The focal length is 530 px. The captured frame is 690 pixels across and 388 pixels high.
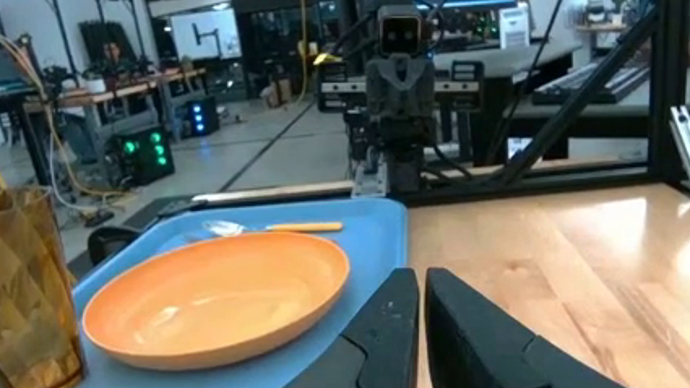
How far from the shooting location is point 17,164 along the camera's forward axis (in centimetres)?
503.1

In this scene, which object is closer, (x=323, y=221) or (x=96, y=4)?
(x=323, y=221)

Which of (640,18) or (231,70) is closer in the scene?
(640,18)

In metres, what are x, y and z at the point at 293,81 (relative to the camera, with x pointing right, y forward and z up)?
(-0.580, 6.031, 1.263)

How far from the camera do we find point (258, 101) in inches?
240.87

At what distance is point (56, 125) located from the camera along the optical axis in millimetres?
4762

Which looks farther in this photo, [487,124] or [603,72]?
[487,124]

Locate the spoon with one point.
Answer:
(271, 229)

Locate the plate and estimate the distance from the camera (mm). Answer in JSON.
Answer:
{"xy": [219, 291], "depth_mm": 564}

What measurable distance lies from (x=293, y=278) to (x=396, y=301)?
0.48m

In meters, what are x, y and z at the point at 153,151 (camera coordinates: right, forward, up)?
(-1.770, 4.970, 0.388)

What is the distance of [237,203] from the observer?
2.810ft

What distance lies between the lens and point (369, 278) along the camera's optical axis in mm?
554

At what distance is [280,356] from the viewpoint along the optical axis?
1.437ft

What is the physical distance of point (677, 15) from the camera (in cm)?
62.2

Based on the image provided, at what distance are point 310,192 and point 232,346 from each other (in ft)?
1.51

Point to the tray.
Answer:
[306,357]

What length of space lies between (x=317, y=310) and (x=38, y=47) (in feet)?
18.80

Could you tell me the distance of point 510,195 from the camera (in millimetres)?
740

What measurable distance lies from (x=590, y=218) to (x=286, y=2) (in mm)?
5680
